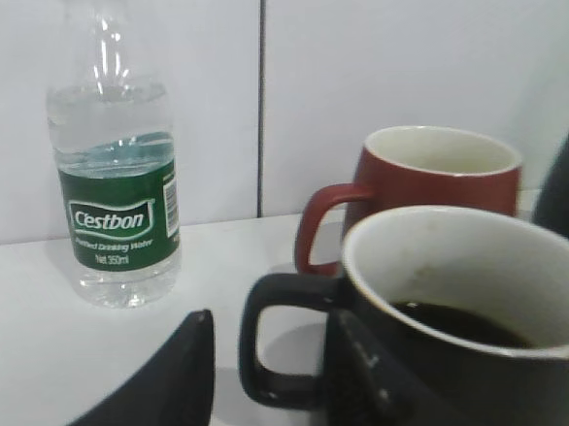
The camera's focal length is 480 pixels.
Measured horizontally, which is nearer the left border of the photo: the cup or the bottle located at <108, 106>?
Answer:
The bottle.
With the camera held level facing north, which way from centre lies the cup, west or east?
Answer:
East.
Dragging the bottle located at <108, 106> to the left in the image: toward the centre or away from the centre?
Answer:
Away from the centre.
